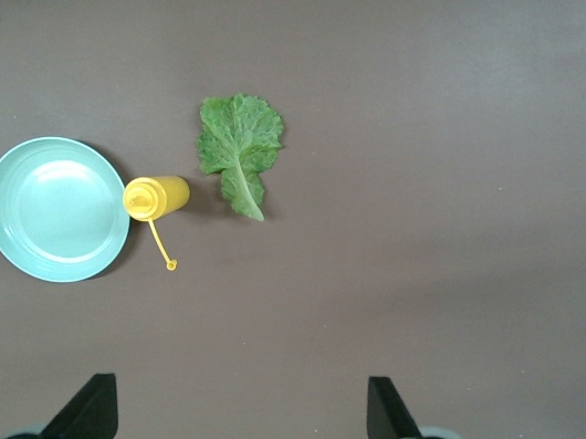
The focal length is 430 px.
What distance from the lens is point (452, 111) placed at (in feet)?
1.945

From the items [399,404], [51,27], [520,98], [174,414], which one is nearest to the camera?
[399,404]

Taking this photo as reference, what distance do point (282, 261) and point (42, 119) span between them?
383mm

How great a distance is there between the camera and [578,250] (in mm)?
627

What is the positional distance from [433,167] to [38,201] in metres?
0.551

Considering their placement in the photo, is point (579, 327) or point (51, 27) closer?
point (51, 27)

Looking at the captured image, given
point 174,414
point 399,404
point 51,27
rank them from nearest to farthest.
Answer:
point 399,404, point 51,27, point 174,414

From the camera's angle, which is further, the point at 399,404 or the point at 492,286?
the point at 492,286

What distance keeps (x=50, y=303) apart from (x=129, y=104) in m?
0.311

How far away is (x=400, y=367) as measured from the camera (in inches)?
25.18

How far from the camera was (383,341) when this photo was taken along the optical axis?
0.633 m

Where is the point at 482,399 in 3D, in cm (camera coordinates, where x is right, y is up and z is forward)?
(28.8, -27.4, 65.2)

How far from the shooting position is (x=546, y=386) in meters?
0.653

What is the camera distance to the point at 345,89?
0.583 m

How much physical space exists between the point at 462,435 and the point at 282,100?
571 mm

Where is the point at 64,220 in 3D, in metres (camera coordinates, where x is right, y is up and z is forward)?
(-0.319, -0.002, 0.582)

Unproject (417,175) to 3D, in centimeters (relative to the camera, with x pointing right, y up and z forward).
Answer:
(17.2, 6.1, 60.2)

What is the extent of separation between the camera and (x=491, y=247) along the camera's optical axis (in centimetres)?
62.1

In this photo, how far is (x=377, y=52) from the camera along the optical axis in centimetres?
57.8

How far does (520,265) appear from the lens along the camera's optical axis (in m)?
0.626

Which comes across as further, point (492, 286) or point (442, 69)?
point (492, 286)

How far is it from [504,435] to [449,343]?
17.9cm

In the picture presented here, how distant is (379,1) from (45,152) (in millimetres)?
487
